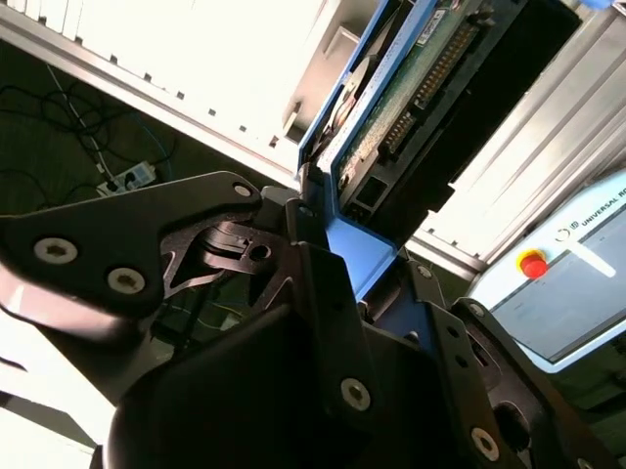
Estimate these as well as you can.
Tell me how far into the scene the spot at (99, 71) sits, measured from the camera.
The spot at (99, 71) is at a depth of 43.7 cm.
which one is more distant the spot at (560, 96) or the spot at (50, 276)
Between the spot at (560, 96) and the spot at (50, 276), the one lying at greater depth is the spot at (560, 96).
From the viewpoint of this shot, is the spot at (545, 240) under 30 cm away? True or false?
false
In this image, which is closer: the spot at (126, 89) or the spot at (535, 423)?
Of the spot at (126, 89) and the spot at (535, 423), the shallower in depth is the spot at (535, 423).
